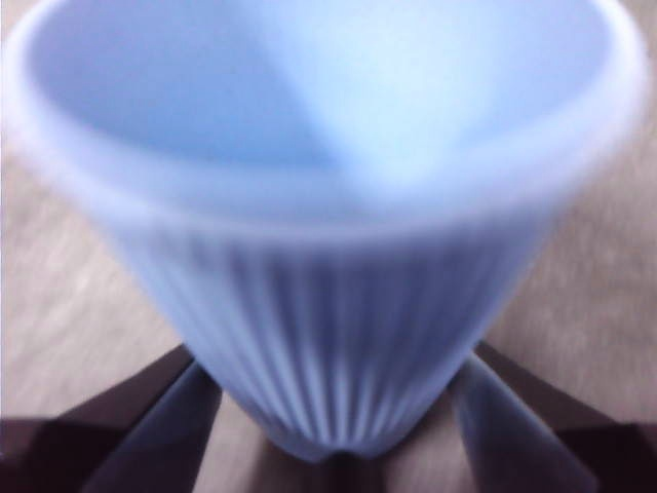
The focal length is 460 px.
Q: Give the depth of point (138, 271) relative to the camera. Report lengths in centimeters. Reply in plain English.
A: Depth: 8.7 cm.
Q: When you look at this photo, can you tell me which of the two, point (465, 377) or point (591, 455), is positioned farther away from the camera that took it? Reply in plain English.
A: Point (465, 377) is deeper.
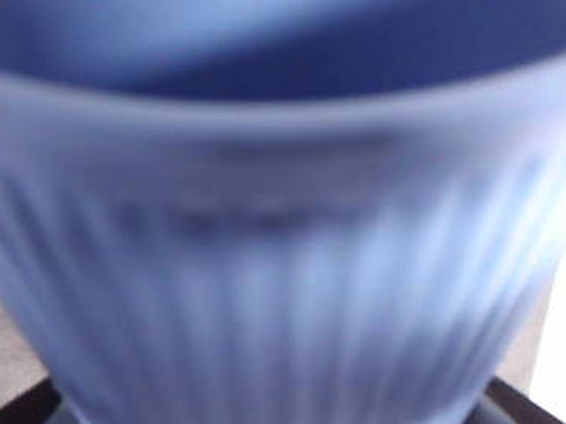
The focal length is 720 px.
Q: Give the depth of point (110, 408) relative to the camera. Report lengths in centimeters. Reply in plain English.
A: Depth: 8.4 cm.
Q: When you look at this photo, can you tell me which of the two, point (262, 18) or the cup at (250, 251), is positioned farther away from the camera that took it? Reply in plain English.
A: Point (262, 18) is deeper.
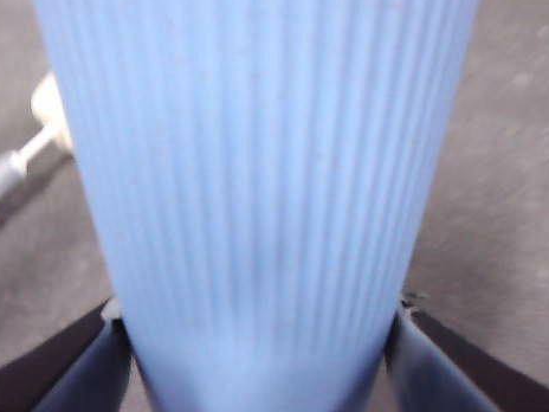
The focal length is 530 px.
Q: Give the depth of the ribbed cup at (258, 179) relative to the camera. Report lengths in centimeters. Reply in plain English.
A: Depth: 7.0 cm.
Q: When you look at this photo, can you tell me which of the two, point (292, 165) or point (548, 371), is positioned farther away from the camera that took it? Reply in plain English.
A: Point (548, 371) is deeper.
